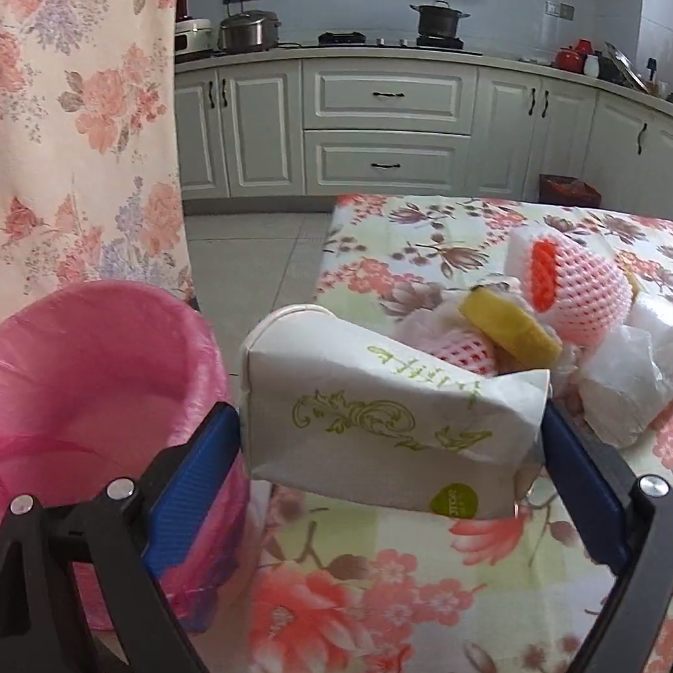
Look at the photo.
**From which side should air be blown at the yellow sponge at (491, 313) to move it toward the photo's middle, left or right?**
right

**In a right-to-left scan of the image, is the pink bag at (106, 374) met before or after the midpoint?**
after

